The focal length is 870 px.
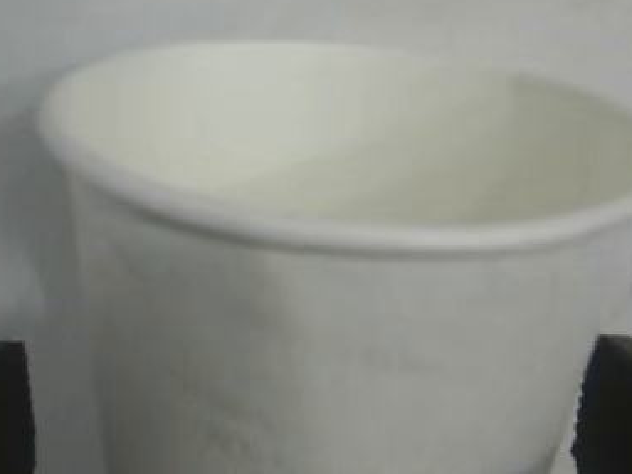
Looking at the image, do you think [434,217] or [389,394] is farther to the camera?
[434,217]

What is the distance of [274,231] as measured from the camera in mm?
71

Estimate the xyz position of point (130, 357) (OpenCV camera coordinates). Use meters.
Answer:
(-0.018, 0.012, 0.086)

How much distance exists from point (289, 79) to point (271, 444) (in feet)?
0.207

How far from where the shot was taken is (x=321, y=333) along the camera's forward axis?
0.075m

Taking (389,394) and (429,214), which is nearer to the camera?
(389,394)

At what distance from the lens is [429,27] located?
0.423 ft

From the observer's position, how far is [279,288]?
73 mm

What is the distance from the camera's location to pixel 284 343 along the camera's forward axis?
76mm

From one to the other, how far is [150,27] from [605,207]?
74mm

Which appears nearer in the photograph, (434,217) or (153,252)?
(153,252)

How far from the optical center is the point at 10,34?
13.1 cm

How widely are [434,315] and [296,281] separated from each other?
1.2 centimetres

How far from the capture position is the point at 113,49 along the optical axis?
131 millimetres

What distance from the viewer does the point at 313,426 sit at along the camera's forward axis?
0.080 m

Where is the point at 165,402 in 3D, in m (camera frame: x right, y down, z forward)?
(-0.015, 0.016, 0.085)

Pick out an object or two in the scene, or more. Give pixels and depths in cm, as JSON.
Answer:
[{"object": "cup", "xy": [355, 320], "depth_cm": 7.4}]
